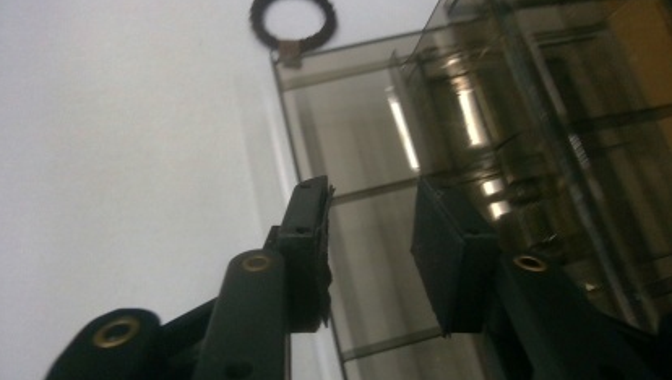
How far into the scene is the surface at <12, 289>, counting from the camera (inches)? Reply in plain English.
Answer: The surface at <12, 289> sits 7.2 in from the camera.
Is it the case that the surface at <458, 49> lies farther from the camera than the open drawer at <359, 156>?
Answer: No.
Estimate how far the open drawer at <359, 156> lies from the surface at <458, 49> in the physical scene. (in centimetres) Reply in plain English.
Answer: The Euclidean distance from the surface at <458, 49> to the open drawer at <359, 156> measures 8.5 cm.
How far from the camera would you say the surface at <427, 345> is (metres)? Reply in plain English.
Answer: The depth of the surface at <427, 345> is 0.200 m.
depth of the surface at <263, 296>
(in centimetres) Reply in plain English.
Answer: Relative to the camera, the surface at <263, 296> sits at a depth of 6.2 cm.
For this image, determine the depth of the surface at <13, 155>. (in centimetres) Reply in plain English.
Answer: From the viewpoint of this photo, the surface at <13, 155> is 20.1 cm away.
